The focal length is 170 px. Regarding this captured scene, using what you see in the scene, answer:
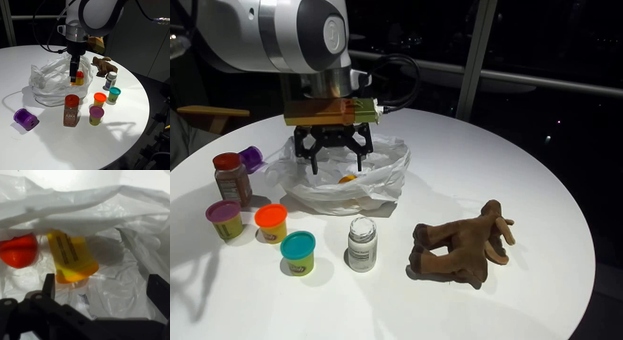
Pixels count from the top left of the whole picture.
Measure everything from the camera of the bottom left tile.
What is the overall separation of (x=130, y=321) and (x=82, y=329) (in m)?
0.031

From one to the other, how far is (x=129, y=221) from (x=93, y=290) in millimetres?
105

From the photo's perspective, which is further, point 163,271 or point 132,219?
point 163,271

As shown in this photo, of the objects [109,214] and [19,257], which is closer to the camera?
[109,214]

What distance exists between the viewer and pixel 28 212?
4.23 inches

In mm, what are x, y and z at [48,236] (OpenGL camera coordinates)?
(-38, 20, -180)

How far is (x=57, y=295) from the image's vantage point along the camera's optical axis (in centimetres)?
22.4

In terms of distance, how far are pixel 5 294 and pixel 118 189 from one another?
0.185 meters

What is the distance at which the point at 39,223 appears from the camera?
12.4 centimetres

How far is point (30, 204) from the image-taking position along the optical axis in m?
0.110

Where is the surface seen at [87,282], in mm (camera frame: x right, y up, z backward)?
(3, -34, -214)

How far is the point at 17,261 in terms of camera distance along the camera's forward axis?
0.561 feet

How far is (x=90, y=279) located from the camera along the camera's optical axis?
216mm

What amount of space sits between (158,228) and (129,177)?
8.1cm

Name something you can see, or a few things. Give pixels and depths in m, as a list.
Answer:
- orange lid [70, 255]: 0.175 m

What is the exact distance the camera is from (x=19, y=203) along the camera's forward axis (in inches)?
4.31

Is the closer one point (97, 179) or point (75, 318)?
point (75, 318)

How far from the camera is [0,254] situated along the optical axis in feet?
0.565
